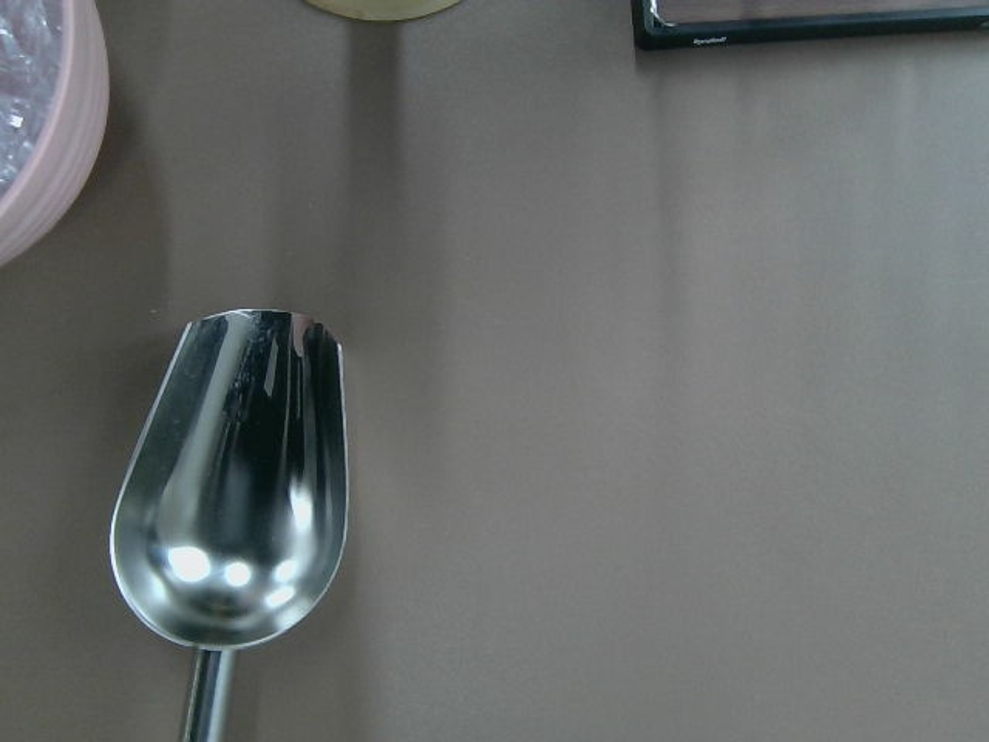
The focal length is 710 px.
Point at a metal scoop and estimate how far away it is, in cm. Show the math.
Position in the image: (227, 529)
Opposite edges: (122, 487), (339, 559)
Size in the image = √((339 − 122)² + (559 − 487)²) = 229 px
Physical size ≈ 9.6 cm
Distance = focal length × physical size ÷ size in the image = 710 × 9.6 ÷ 229 = 29.8 cm
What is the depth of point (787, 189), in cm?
35.3
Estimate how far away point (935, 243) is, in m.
0.357
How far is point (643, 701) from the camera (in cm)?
34.9
